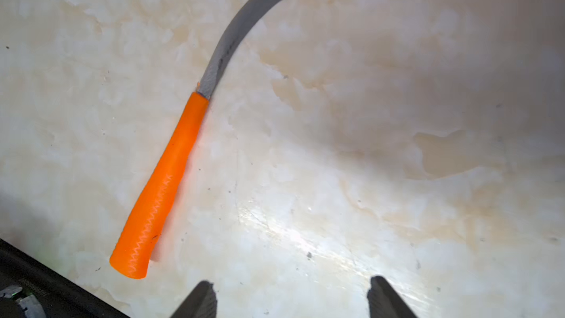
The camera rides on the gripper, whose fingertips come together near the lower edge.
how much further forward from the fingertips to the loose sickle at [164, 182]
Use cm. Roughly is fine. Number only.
11
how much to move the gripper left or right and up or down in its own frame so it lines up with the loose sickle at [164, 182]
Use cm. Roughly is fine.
10 to the left, then 3 down
